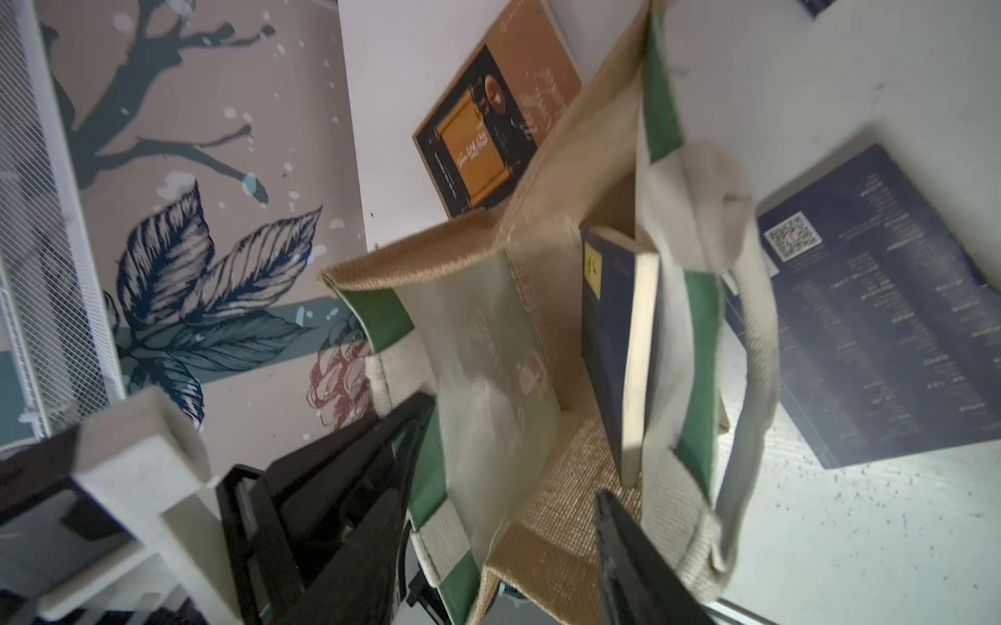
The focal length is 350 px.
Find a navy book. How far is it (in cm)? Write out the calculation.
Position in the image: (888, 302)
Edge pixels: (865, 150), (905, 454)
Size in the image = √((905 − 865)² + (454 − 150)²) = 307 px
Actual size ≈ 19.8 cm
Depth = focal length × actual size / size in the image = 350 × 19.8 / 307 = 22.6 cm
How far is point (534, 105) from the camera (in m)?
0.355
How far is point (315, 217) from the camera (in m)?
0.579
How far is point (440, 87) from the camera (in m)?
0.441
